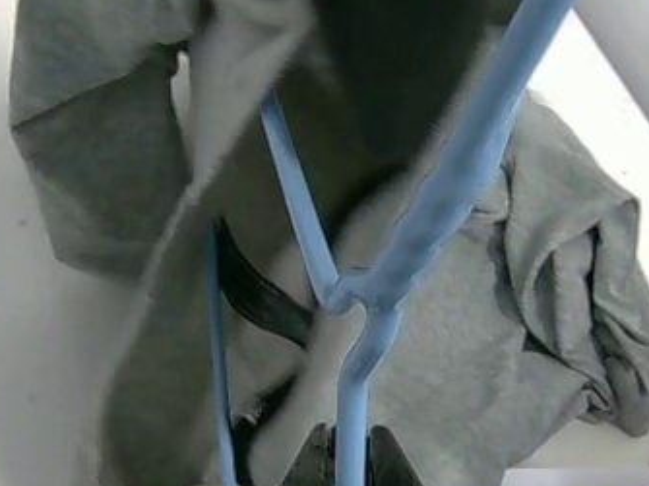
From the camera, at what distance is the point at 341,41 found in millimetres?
112

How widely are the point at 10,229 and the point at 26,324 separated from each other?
0.05 metres

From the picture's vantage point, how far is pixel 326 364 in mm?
201

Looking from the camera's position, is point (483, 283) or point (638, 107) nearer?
point (483, 283)

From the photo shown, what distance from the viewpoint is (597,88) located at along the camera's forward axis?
65.7 cm

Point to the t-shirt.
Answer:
(144, 51)

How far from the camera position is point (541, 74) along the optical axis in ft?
2.07

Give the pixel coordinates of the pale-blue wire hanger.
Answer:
[351, 390]

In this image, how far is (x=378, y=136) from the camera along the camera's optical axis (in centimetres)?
11.7

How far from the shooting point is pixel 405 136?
0.372ft

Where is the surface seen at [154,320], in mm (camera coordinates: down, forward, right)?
(21, 203, -46)

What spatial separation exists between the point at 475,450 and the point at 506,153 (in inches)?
9.02

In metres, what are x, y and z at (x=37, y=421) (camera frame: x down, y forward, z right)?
(0.079, 0.331, -0.127)

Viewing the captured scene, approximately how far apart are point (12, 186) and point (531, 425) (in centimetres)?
30.0

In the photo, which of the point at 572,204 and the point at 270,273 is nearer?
the point at 270,273

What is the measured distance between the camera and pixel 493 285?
472 mm

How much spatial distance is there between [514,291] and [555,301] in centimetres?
2.6

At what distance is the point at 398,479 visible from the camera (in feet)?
0.36

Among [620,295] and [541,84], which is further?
[541,84]
